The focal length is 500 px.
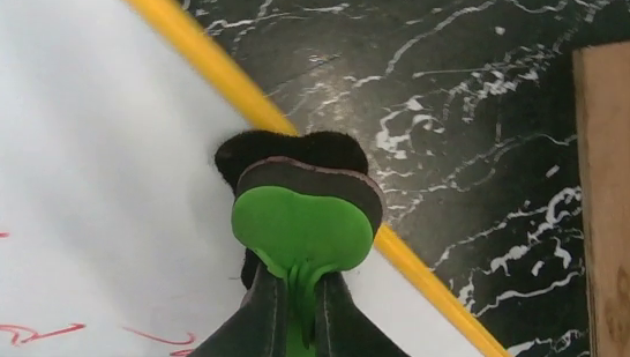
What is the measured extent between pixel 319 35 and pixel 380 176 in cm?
10.1

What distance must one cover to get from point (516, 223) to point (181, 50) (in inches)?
11.80

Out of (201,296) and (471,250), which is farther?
(471,250)

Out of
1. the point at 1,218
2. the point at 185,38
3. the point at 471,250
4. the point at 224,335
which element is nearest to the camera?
the point at 224,335

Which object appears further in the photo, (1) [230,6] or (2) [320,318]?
(1) [230,6]

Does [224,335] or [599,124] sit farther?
[599,124]

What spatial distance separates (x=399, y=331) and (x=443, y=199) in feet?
0.601

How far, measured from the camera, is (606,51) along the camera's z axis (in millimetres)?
328

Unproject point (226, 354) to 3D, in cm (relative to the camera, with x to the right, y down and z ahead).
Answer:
(-1.4, 2.8, 7.9)

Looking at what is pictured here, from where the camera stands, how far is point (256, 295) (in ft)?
0.366

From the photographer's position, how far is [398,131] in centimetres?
33.8

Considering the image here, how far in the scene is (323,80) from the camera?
0.332m

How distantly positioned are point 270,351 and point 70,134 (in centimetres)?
8.4

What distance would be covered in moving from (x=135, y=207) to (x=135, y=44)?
0.053 metres

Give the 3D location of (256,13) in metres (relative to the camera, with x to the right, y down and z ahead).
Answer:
(-0.037, -0.105, 0.325)

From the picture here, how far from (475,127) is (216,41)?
7.13 inches

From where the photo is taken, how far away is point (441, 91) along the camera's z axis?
33.7 cm

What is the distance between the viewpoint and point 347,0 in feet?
1.075

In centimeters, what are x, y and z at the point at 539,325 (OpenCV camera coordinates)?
(16.4, 10.7, 35.9)

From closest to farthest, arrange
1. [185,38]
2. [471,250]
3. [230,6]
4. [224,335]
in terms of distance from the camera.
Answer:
[224,335] < [185,38] < [230,6] < [471,250]

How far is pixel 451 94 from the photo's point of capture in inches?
13.30

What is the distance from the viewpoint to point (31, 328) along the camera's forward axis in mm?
193

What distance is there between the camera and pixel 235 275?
0.533ft
